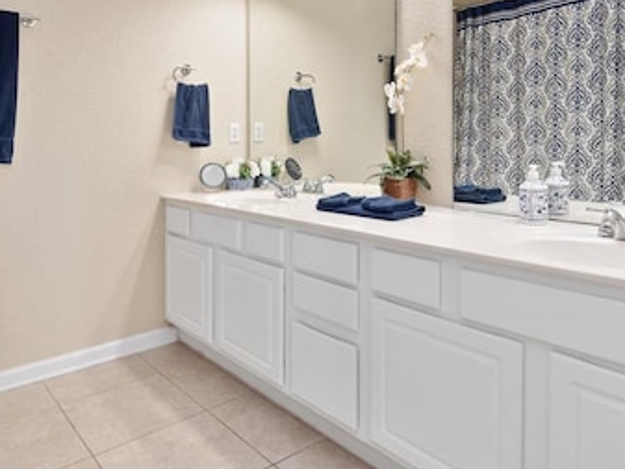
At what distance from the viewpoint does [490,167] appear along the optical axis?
6.39ft

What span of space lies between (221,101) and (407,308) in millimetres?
1827

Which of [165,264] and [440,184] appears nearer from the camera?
[440,184]

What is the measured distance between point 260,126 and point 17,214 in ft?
4.26

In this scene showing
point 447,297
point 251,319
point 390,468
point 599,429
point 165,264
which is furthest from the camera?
point 165,264

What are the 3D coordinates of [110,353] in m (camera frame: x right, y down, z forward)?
(-1.02, 0.57, 2.72)

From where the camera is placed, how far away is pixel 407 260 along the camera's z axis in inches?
60.3

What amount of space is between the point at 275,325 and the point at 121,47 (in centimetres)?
157

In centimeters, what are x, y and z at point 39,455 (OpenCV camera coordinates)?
(-97, 76, 197)

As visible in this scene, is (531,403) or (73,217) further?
(73,217)

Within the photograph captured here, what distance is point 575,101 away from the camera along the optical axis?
1701mm

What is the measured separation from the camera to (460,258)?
1.39 m

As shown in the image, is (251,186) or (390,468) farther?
(251,186)

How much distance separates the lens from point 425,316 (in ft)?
4.94

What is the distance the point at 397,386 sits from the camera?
162cm

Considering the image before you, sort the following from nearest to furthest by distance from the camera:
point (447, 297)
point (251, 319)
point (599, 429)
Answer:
point (599, 429) < point (447, 297) < point (251, 319)

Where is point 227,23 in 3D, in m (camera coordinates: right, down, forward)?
(-0.49, -1.21, 2.85)

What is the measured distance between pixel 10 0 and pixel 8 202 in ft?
2.93

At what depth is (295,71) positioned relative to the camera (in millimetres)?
2703

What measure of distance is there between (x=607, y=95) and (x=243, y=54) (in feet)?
6.48

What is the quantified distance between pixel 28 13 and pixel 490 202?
2.14 meters

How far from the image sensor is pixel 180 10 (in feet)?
8.76

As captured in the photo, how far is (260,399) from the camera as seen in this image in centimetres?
235
